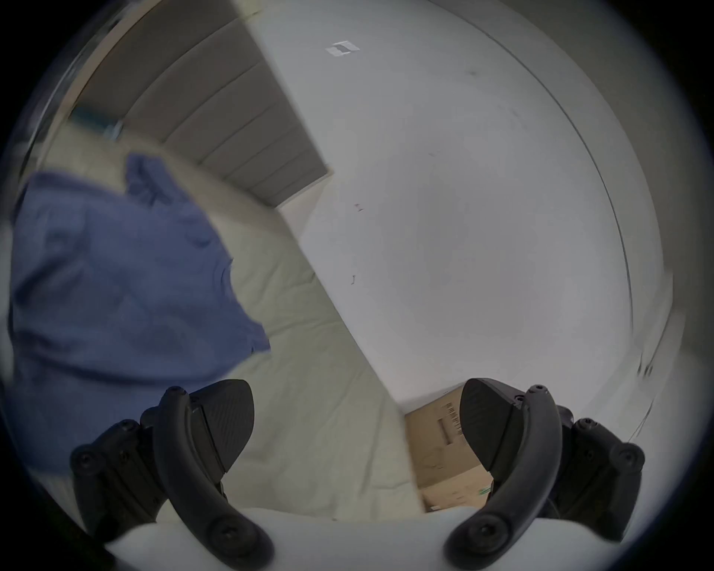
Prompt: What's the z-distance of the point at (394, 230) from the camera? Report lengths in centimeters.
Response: 110.6

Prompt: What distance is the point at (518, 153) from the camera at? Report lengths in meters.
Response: 0.975

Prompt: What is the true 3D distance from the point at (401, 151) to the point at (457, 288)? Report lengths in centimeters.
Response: 85.9

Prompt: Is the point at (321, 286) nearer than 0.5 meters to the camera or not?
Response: No.

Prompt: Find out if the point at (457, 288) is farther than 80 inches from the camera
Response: No.

